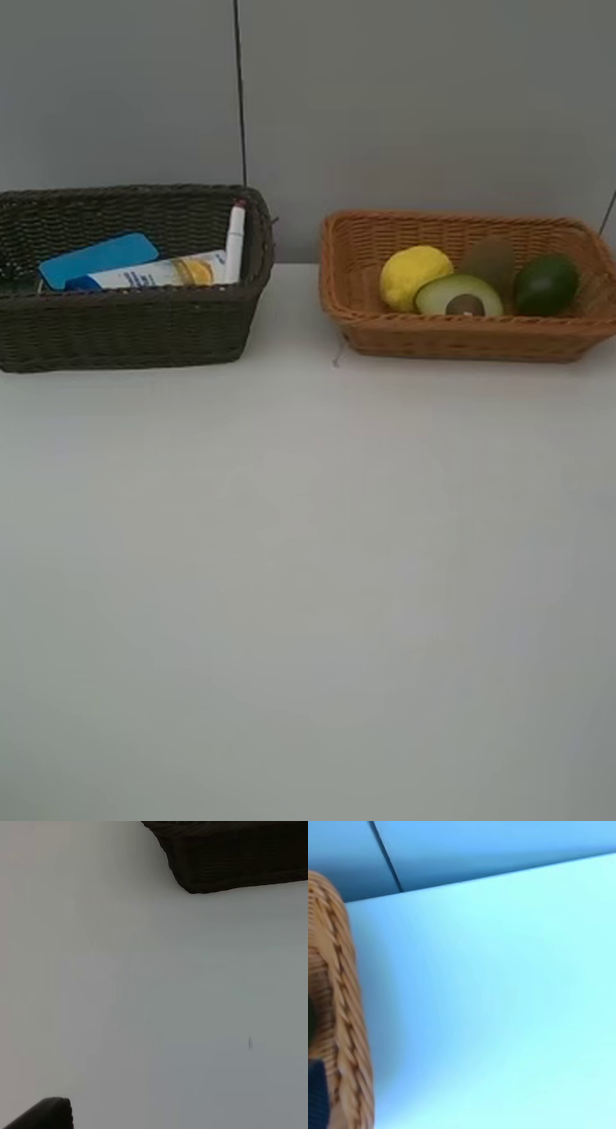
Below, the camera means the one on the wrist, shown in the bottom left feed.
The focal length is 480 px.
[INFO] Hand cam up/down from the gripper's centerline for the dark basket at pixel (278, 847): up
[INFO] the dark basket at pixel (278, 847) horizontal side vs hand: right
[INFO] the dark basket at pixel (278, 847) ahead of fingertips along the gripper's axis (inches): 16
